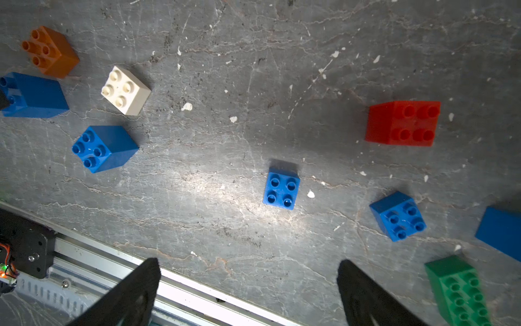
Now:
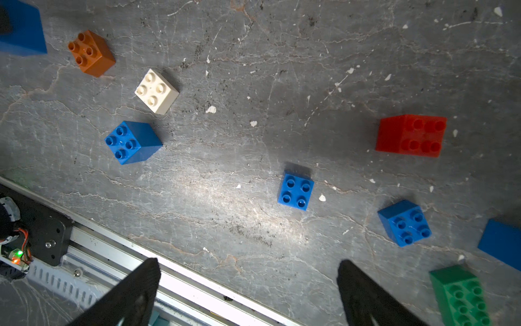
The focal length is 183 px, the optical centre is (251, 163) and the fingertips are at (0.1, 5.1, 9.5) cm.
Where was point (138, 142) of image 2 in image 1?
[107, 148]
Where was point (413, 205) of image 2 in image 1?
[406, 197]
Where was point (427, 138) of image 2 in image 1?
[419, 126]
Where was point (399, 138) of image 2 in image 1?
[388, 128]
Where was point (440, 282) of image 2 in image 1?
[435, 274]
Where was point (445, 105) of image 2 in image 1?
[440, 86]
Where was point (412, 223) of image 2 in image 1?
[405, 216]
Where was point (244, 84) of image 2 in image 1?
[220, 76]
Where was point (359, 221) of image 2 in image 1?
[351, 216]
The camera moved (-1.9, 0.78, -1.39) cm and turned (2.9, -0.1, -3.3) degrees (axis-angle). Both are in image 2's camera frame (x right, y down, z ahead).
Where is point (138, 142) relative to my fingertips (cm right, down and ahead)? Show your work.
Match in image 1: (107, 148)
Lens distortion: small
Corrected for the turn = (107, 148) rotated by (-2.9, 0.1, 3.3) degrees = (109, 149)
Shift in x = 109 - 138 = -29 px
Pixels from centre = 109 - 251 = -142 px
Depth = (focal length × move right - pixels from centre × move ahead) / shift = (183 × (-1.9) - (-142) × (-1.39)) / (-29) = (-347.7 - 197.38) / (-29) = -545.08 / (-29) = 18.8 cm
Right of the camera ≈ -11.6 cm
Down from the camera ≈ -2.0 cm
From the fingertips = (right, down, depth) - fingertips = (-11.6, -2.0, 18.8) - (0.1, 5.1, 9.5) = (-11.7, -7.1, 9.3) cm
If I closed now, would that point be between the fingertips? no
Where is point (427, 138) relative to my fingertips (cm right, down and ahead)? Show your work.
Match in image 1: (419, 126)
Lens distortion: small
Corrected for the turn = (419, 126) rotated by (-2.9, 0.1, 3.3) degrees = (420, 145)
Shift in x = 420 - 427 = -7 px, too small to triangulate
Depth ≈ 15.6 cm
Right of the camera ≈ 15.1 cm
Down from the camera ≈ -2.0 cm
From the fingertips = (right, down, depth) - fingertips = (15.1, -2.0, 15.6) - (0.1, 5.1, 9.5) = (15.0, -7.1, 6.1) cm
If I closed now, would that point be between the fingertips? no
